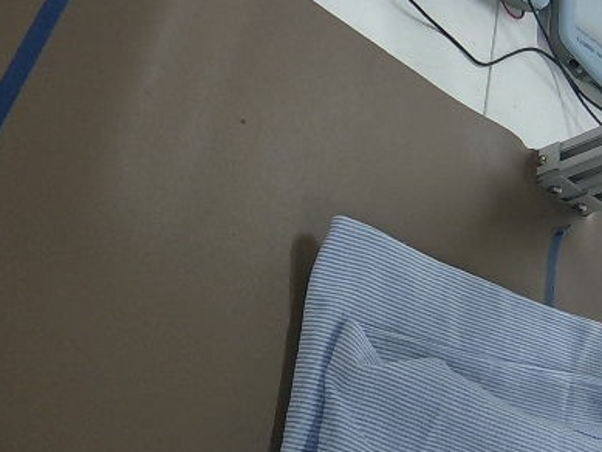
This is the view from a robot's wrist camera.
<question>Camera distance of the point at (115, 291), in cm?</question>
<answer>approximately 35.5 cm</answer>
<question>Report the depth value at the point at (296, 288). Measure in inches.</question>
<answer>approximately 16.4 in</answer>
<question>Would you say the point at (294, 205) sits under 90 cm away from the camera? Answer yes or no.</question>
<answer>yes</answer>
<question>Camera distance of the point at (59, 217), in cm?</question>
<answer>approximately 34.9 cm</answer>
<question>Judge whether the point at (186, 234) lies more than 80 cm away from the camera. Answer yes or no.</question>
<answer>no</answer>
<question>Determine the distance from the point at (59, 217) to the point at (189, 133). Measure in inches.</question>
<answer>approximately 3.5 in</answer>
